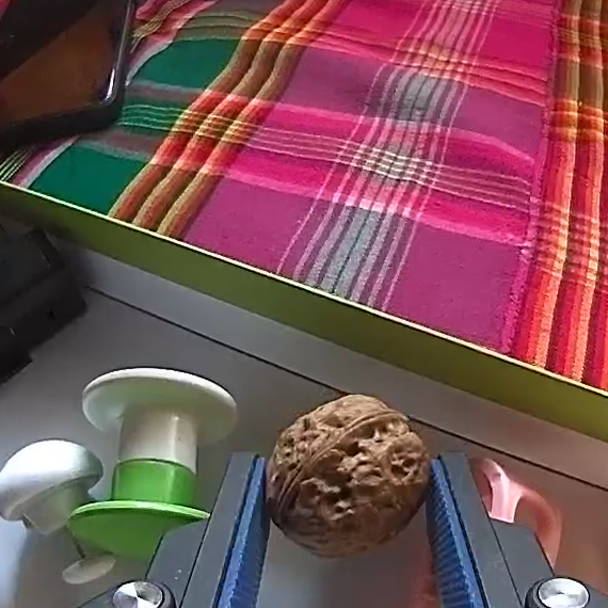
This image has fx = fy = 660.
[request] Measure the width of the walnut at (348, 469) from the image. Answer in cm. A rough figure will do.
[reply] Something like 3cm.
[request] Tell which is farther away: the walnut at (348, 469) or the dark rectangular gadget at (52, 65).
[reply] That would be the dark rectangular gadget.
